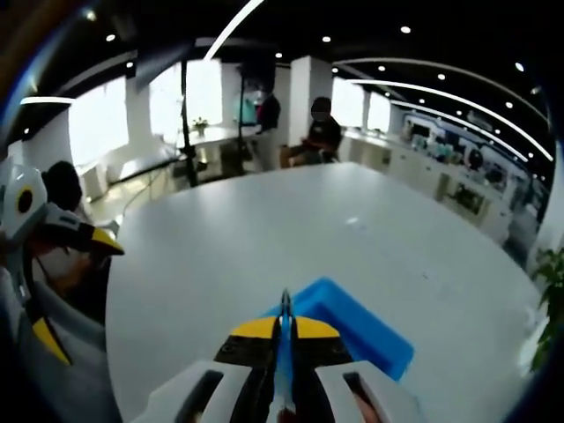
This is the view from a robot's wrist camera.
<question>What's the distance from my viewpoint to the spot at pixel 390,109? Use a full sentence.</question>
<answer>The camera sees the spot at pixel 390,109 at a depth of 442.5 cm.</answer>
<question>Find out if the spot at pixel 298,219 is farther than 94 cm from the camera
Write 1 for yes and 0 for no.</question>
<answer>0</answer>
<question>Say which is nearer to the lens: the spot at pixel 150,270 or the spot at pixel 352,101. Use a full sentence.</question>
<answer>Checking the spot at pixel 150,270 against the spot at pixel 352,101, the one with less depth is the spot at pixel 150,270.</answer>
<question>the depth at the spot at pixel 150,273? Use a full sentence.</question>
<answer>Looking through the camera, the spot at pixel 150,273 is about 29.5 cm away.</answer>
<question>Tell me how far into the scene the spot at pixel 179,259 sits, measured from the camera. Use a full sentence.</question>
<answer>The camera depth at the spot at pixel 179,259 is 33.6 cm.</answer>
<question>Give me the depth of the spot at pixel 312,302. Use a full sentence.</question>
<answer>The spot at pixel 312,302 is at a depth of 25.7 cm.</answer>
